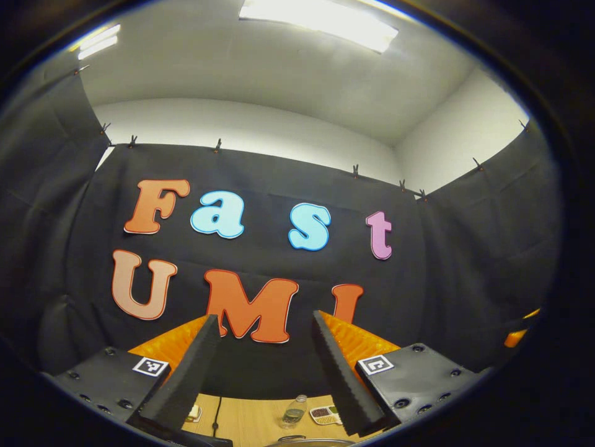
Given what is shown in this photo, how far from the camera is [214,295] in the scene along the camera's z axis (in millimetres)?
555

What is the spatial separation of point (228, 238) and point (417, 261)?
0.822 meters

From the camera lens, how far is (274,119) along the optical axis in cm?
139.6

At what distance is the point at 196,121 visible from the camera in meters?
1.197

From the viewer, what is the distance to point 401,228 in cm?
83.7

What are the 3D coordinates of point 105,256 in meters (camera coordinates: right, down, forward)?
(-0.710, 0.143, 0.471)

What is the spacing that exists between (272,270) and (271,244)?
0.341 feet

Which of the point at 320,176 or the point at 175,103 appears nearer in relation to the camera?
the point at 320,176

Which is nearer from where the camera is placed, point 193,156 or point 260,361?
point 260,361

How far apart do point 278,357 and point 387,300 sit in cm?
48.7

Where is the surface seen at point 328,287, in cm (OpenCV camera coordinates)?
(11.6, 25.7, 67.2)

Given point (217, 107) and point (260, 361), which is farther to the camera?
point (217, 107)

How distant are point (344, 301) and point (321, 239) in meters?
0.276

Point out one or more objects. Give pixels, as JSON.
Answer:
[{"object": "thin cable", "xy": [217, 419]}, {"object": "bottle", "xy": [293, 412]}, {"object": "pot", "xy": [308, 442]}, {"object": "divided dish", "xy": [324, 415]}]

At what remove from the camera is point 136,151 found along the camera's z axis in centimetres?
64.2

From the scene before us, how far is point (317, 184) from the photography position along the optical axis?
2.694ft

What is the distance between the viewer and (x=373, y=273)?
729 millimetres

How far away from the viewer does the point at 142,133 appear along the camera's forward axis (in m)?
1.044
